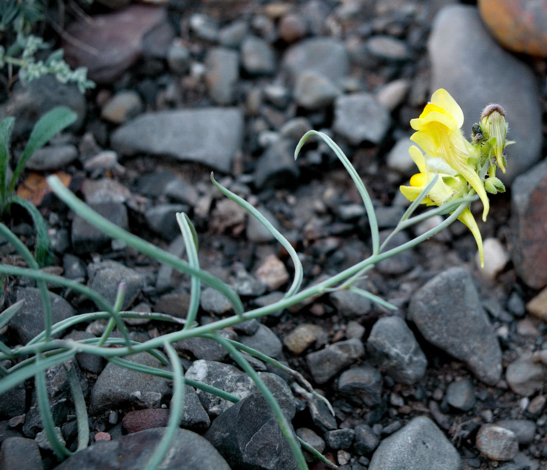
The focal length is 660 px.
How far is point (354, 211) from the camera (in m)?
0.215
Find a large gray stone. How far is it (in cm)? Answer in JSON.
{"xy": [486, 80], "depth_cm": 22.3}
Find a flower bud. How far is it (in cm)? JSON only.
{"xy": [496, 131], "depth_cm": 14.6}
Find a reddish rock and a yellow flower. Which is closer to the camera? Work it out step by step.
Reddish rock: pixel (111, 40), depth ≈ 23.8 cm
Yellow flower: pixel (448, 140), depth ≈ 14.7 cm
Depths: 14.7 < 23.8
Closer: yellow flower
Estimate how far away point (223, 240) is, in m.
0.211
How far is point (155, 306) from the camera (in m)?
0.182
